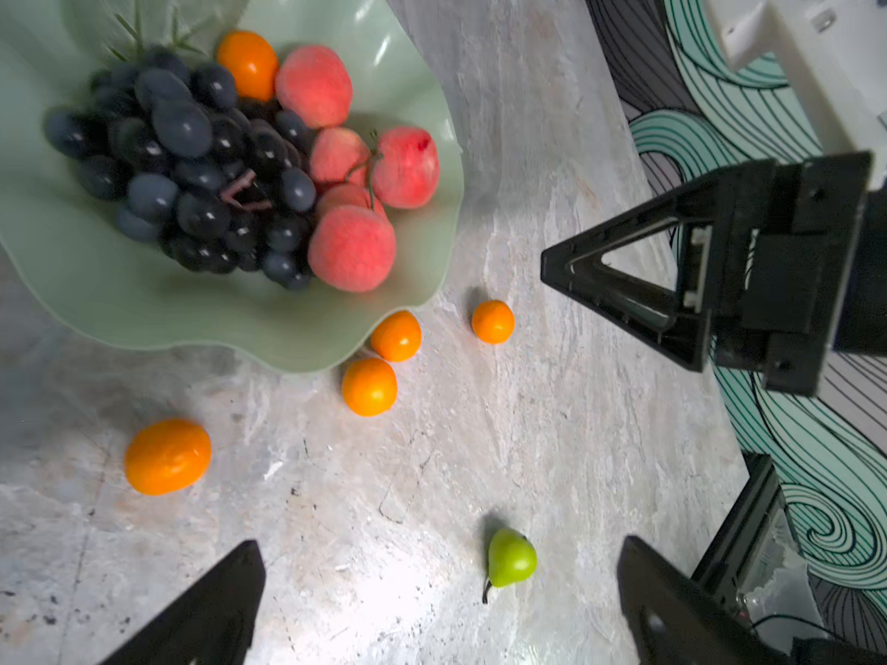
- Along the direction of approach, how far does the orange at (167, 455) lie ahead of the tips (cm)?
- ~6.2 centimeters
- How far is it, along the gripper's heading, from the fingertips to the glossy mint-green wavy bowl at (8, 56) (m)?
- ~0.116 meters
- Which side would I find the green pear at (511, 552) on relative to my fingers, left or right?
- right
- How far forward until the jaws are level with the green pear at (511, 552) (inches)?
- ~4.0 inches
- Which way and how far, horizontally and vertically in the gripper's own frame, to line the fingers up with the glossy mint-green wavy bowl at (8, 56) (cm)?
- 16.5 centimeters to the left; 11.5 centimeters up
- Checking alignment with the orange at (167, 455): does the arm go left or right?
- left
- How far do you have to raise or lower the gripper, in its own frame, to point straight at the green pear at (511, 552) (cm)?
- 14.1 centimeters down
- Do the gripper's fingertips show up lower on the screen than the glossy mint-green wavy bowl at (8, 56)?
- yes
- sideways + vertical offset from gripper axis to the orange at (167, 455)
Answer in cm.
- 11.5 centimeters to the left; 2.4 centimeters down
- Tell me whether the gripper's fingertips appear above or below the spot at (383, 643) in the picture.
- above
